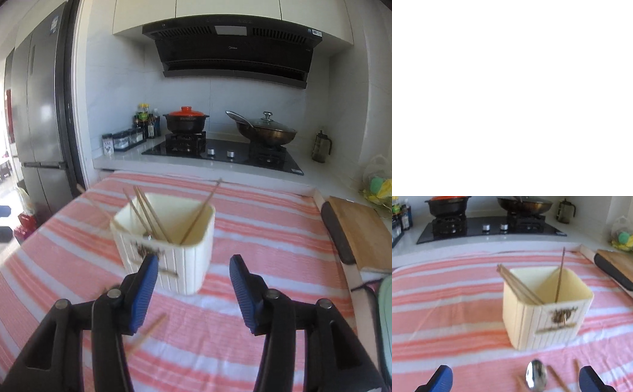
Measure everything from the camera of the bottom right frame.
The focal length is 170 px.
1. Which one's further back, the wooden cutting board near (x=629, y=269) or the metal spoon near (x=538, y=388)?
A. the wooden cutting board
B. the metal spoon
A
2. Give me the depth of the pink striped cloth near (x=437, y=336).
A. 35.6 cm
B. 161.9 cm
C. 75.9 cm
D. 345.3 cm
A
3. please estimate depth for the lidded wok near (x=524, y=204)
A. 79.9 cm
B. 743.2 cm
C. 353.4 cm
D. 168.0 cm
A
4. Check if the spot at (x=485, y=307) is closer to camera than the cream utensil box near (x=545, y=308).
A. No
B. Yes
A
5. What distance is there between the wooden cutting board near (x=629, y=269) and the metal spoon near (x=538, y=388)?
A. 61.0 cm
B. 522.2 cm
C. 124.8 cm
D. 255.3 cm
A
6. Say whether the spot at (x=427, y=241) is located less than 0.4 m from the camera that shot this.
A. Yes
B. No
B
